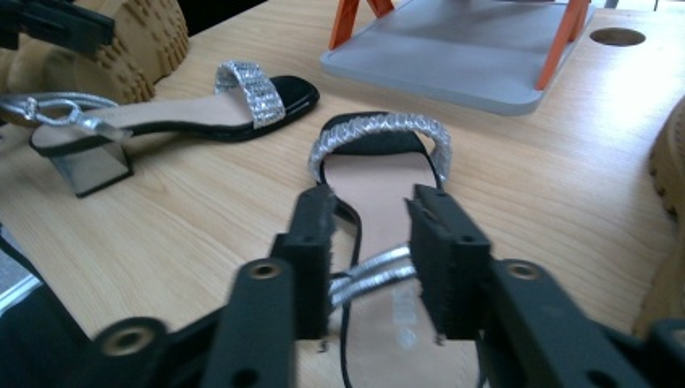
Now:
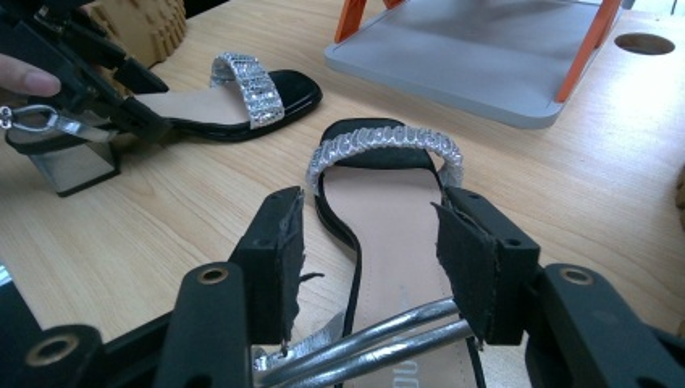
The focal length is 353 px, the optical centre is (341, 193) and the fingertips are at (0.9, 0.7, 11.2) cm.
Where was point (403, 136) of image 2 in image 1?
[394, 120]
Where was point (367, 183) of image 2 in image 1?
[364, 168]
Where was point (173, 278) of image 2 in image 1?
[188, 261]
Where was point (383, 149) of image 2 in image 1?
[378, 134]
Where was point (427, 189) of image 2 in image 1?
[419, 170]
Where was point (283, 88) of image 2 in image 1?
[283, 90]
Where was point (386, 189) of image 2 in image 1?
[382, 172]
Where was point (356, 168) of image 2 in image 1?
[353, 156]
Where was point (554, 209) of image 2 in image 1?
[539, 182]
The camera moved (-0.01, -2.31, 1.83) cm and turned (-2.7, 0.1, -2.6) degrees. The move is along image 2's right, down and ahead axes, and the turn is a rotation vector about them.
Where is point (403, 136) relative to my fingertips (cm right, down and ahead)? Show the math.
Match in image 1: (394, 120)
Lens distortion: small
Without the rotation = (394, 120) rotated by (2.7, -0.1, 2.6) degrees = (398, 105)
Shift in y = 105 − 136 = -31 px
Pixels from centre = 105 − 193 = -88 px
Depth = (focal length × move down − pixels from centre × move ahead) ÷ shift = (353 × (-2.31) − (-88) × 1.83) ÷ (-31) = (-815.43 − (-161.04)) ÷ (-31) = -654.39 ÷ (-31) = 21.1 cm
Right of the camera = (x − centre x) × depth ÷ focal length = (403 − 341) × 21.1 ÷ 353 = 3.7 cm
Down from the camera = (y − centre y) × depth ÷ focal length = (136 − 193) × 21.1 ÷ 353 = -3.4 cm
Offset = (right, down, depth) − fingertips = (3.7, -3.4, 21.1) − (0.9, 0.7, 11.2) = (2.8, -4.1, 9.9) cm
Is that point where the fingertips would close? no
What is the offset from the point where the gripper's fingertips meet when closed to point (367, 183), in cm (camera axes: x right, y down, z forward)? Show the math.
Match in image 1: (364, 168)
Lens distortion: small
Without the rotation = (364, 168) rotated by (2.7, -0.1, 2.6) degrees = (365, 152)
Shift in y = 152 − 183 = -31 px
Pixels from centre = 152 − 193 = -41 px
Depth = (focal length × move down − pixels from centre × move ahead) ÷ shift = (353 × (-2.31) − (-41) × 1.83) ÷ (-31) = (-815.43 − (-75.03)) ÷ (-31) = -740.4 ÷ (-31) = 23.9 cm
Right of the camera = (x − centre x) × depth ÷ focal length = (367 − 341) × 23.9 ÷ 353 = 1.8 cm
Down from the camera = (y − centre y) × depth ÷ focal length = (183 − 193) × 23.9 ÷ 353 = -0.7 cm
Offset = (right, down, depth) − fingertips = (1.8, -0.7, 23.9) − (0.9, 0.7, 11.2) = (0.9, -1.4, 12.7) cm
Is that point where the fingertips would close? no
